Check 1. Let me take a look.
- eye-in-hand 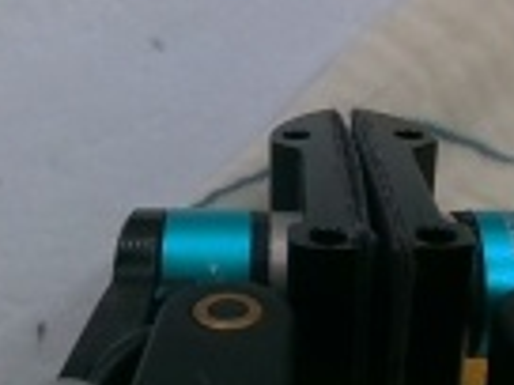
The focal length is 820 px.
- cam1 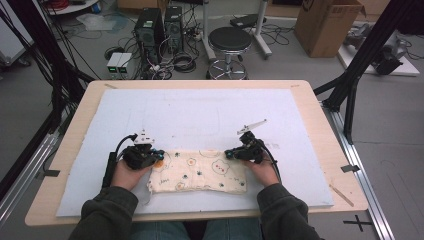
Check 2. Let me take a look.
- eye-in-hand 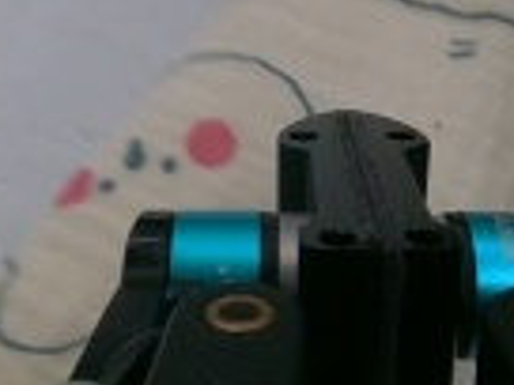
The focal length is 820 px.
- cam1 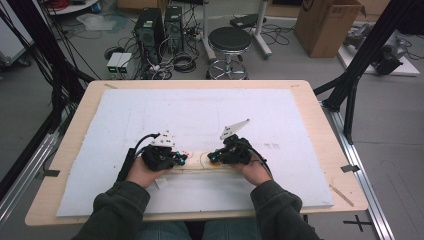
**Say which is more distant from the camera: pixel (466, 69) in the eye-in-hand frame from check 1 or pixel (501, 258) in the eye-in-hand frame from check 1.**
pixel (466, 69) in the eye-in-hand frame from check 1

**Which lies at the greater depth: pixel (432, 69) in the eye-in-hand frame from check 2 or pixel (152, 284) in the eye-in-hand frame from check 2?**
pixel (432, 69) in the eye-in-hand frame from check 2

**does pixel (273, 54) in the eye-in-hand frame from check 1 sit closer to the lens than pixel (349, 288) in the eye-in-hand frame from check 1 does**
no

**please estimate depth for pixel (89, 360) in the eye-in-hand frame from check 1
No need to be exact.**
74 millimeters

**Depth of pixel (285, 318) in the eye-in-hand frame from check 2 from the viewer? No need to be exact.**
72 millimeters

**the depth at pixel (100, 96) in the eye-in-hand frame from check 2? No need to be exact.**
165 millimeters

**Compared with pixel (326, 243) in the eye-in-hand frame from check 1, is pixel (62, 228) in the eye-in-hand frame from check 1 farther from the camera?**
yes

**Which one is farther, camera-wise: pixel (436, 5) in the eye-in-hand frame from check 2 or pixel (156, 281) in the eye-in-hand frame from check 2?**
pixel (436, 5) in the eye-in-hand frame from check 2

